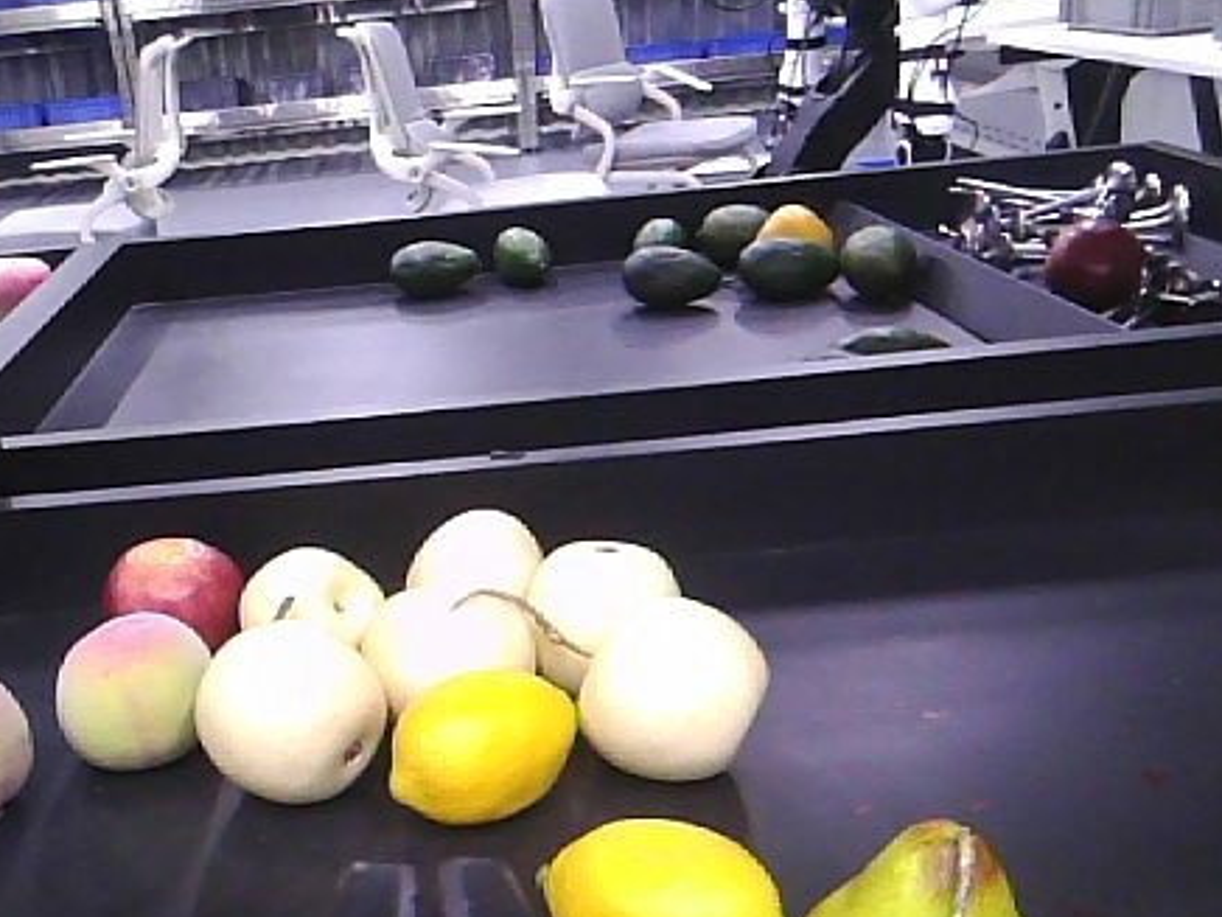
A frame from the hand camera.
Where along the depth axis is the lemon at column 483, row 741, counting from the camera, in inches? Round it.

23 inches

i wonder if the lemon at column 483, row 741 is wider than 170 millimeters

No

